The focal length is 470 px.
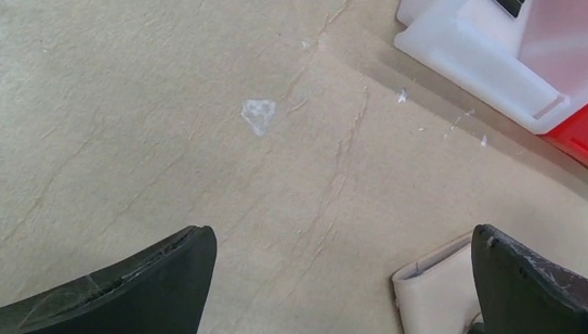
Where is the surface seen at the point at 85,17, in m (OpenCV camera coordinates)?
(-0.078, -0.057, 0.188)

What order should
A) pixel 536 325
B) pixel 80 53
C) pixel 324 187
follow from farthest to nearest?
pixel 324 187
pixel 80 53
pixel 536 325

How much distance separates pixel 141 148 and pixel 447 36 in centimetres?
14.4

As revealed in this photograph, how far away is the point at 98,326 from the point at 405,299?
198 millimetres

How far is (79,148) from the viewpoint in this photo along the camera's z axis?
190 mm

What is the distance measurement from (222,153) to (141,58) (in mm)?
51

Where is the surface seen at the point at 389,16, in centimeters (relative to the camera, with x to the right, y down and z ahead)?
(5.2, -8.2, 24.7)

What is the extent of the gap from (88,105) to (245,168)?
67 millimetres

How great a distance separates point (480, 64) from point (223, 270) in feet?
0.521

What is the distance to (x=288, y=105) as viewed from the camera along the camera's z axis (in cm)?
22.5

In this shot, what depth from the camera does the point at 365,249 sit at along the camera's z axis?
0.249m

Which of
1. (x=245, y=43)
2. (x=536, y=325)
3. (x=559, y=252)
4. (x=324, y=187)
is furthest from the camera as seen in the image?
(x=559, y=252)

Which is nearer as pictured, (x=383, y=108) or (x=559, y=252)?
(x=383, y=108)

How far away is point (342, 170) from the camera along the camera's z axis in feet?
0.789

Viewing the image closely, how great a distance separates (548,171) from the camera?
1.031ft

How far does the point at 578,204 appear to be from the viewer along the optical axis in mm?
333

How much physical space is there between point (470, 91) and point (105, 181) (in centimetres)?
17.9

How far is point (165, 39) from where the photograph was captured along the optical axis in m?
0.200

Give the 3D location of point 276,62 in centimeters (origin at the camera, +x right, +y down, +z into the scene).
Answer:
(-0.7, -4.9, 22.2)

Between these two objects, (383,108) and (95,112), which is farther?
(383,108)

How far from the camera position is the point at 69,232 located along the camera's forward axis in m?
0.191

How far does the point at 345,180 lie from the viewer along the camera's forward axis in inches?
9.51

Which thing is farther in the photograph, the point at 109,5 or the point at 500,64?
the point at 500,64
